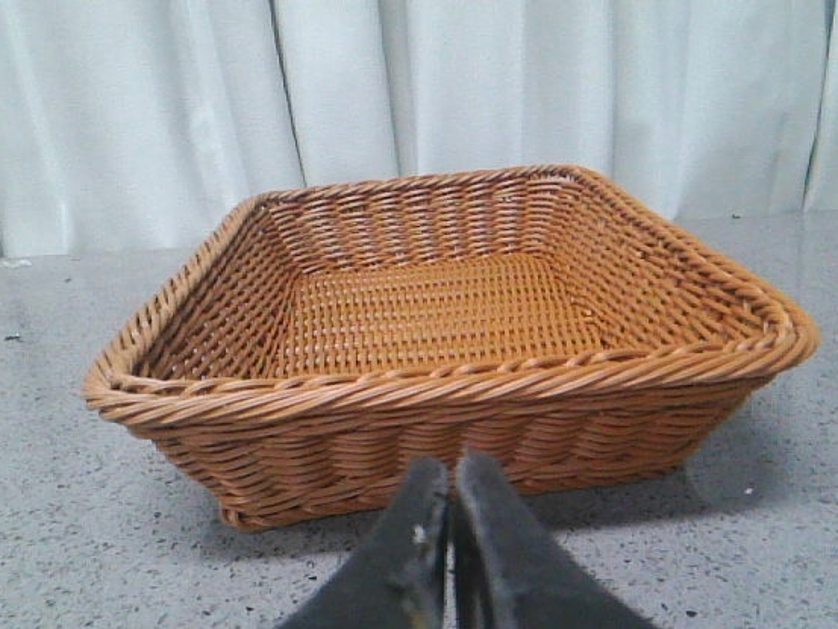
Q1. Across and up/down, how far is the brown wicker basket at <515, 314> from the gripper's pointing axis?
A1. Right 44mm / down 64mm.

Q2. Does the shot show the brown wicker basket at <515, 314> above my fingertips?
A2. Yes.

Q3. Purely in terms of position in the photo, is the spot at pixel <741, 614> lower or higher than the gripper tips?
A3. Lower.

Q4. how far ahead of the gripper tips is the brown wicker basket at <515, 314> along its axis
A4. 296mm.

